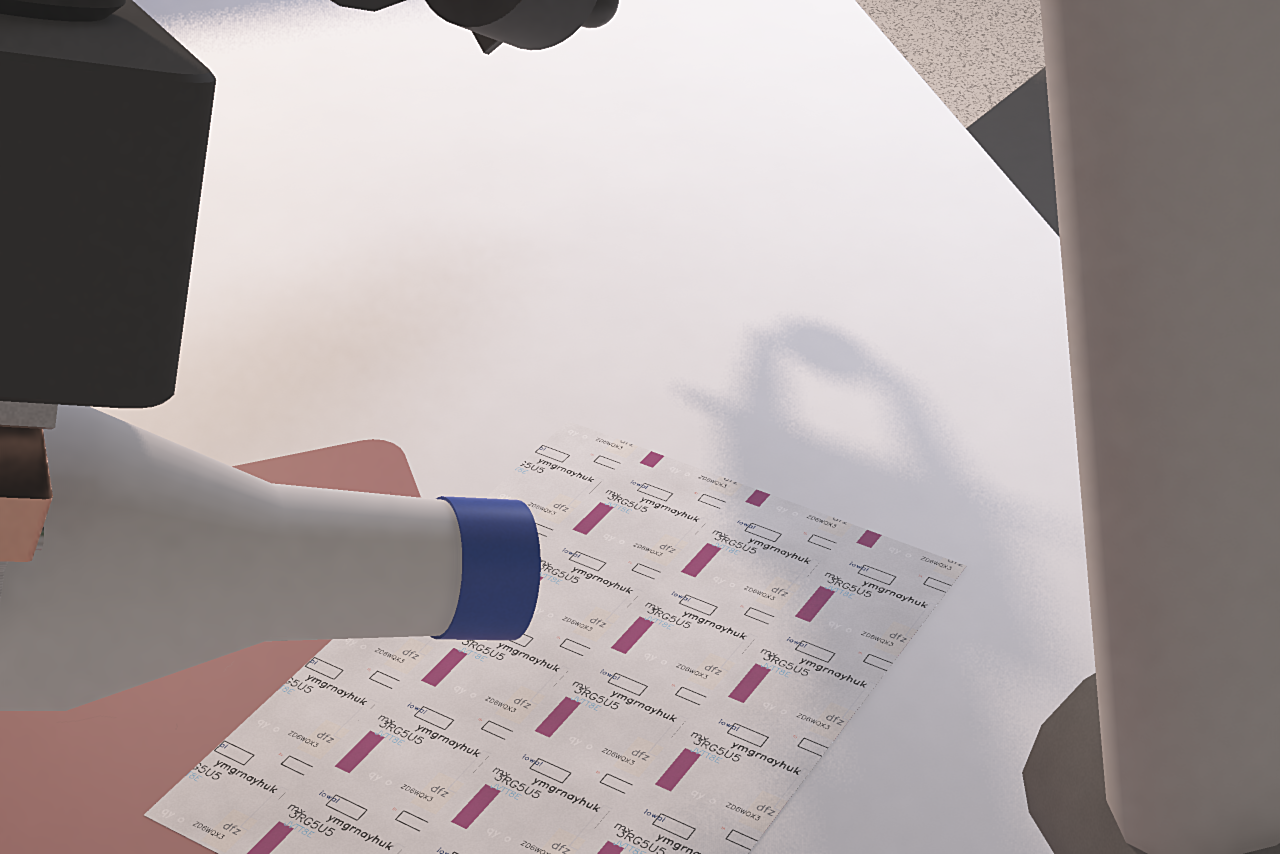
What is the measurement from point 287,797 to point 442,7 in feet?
1.33

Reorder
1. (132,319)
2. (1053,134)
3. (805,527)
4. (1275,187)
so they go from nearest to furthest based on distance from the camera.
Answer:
(132,319), (1275,187), (1053,134), (805,527)

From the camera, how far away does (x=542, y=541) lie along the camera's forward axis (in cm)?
94.3

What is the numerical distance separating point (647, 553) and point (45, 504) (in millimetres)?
608

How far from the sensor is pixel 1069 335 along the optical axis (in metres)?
0.47

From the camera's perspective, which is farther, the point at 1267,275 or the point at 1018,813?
the point at 1018,813

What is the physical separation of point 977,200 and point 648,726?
0.45 meters

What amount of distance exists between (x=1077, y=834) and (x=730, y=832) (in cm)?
24.4

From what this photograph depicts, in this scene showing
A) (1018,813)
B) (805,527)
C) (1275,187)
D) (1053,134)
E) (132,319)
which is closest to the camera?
(132,319)

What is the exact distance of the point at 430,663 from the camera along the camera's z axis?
34.66 inches

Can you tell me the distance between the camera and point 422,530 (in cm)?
42.7

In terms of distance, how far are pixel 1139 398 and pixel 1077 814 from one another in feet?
0.57

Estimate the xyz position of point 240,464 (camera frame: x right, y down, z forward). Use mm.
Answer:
(-188, 18, 993)

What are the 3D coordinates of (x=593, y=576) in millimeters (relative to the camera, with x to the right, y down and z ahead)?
(-20, 66, 923)

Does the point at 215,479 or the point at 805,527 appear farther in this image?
the point at 805,527

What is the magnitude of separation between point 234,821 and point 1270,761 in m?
0.44

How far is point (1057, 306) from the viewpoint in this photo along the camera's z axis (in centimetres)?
108.7

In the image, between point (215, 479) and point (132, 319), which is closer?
point (132, 319)

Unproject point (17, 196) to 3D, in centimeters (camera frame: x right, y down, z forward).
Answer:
(-9.6, -3.6, 32.6)

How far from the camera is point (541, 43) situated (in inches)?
41.52

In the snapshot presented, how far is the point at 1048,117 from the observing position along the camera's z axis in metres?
1.69

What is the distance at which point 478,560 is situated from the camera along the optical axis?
16.92 inches

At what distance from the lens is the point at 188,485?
402 mm
